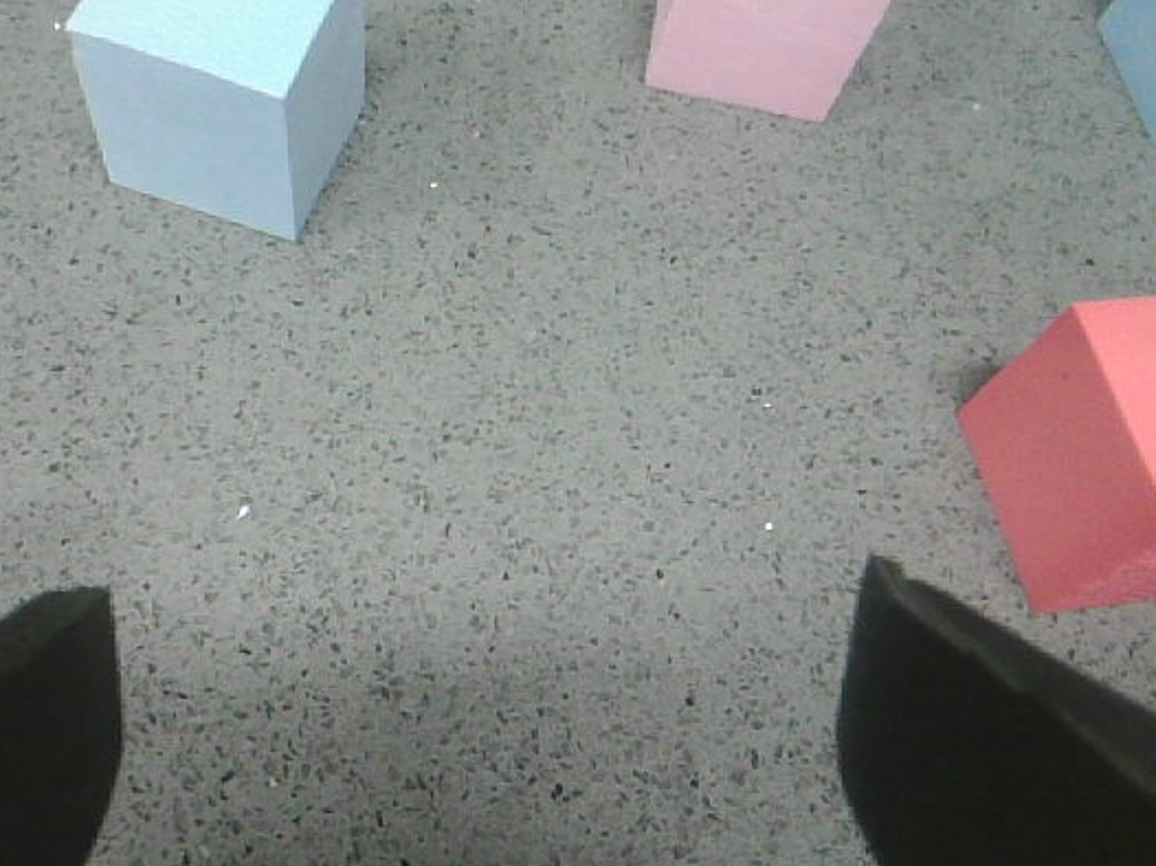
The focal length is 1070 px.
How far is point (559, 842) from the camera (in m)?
0.252
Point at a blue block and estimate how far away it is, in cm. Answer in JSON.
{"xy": [218, 34], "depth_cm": 27.9}
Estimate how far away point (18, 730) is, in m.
0.084
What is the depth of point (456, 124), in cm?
35.3
